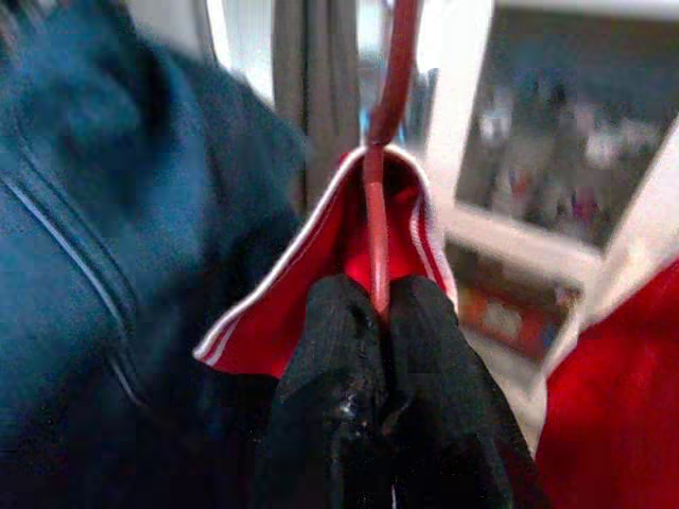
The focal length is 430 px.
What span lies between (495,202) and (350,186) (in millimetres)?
700

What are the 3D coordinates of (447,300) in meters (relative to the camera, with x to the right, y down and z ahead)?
(0.022, 0.010, 0.083)

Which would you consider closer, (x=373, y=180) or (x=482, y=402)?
(x=482, y=402)

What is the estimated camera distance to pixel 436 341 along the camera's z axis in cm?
7.0

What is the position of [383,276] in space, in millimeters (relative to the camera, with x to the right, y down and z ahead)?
(10, 5, 89)

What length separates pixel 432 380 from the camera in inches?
2.52

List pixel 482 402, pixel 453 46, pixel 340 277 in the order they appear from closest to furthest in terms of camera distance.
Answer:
pixel 482 402
pixel 340 277
pixel 453 46

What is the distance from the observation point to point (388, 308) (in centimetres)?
8.5

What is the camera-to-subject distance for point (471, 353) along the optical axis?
0.068m

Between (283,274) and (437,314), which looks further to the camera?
(283,274)

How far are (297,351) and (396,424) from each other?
0.75 inches

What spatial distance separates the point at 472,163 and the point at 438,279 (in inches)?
25.30

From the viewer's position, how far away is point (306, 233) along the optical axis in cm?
10.9

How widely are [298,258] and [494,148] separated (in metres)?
0.654

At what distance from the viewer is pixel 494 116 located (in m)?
0.660

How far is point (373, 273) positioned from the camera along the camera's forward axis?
0.090 m

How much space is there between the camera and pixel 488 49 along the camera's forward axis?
0.597 meters

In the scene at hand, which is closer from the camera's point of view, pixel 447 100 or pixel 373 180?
pixel 373 180

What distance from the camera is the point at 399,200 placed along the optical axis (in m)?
0.109

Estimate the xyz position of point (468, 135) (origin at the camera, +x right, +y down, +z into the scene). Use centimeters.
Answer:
(21.3, -18.5, 67.2)

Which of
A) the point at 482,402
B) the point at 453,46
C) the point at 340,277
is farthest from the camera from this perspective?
the point at 453,46

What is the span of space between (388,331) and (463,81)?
624mm
